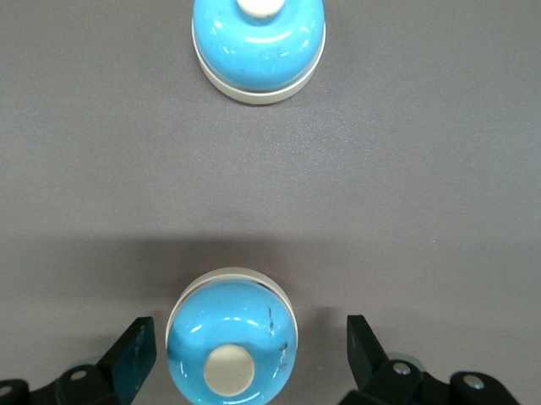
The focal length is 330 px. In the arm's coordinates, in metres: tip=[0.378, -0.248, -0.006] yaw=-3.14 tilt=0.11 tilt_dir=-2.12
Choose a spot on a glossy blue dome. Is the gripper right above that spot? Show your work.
Glossy blue dome: at (258, 55)
Going straight down, the gripper lands at: (250, 322)
Error right in the image ≈ 0.004 m
Error up in the image ≈ 0.121 m
Image right, in the arm's axes = (cos(yaw), sin(yaw)) = (cos(-3.14), sin(-3.14)) = (-1.000, -0.002)
Image up, in the arm's axes = (-sin(yaw), cos(yaw)) = (0.002, -1.000)
Move = error right · image right + error up · image up = 0.004 · (-1.000, -0.002) + 0.121 · (0.002, -1.000) = (-0.004, -0.121) m
Goal = tip + move = (0.378, -0.248) + (-0.004, -0.121) = (0.374, -0.369) m
Distance to move = √((-0.004)² + (-0.121)²) = 0.121 m
Lined up (within 0.02 m)? 0.121 ≥ 0.02, so no
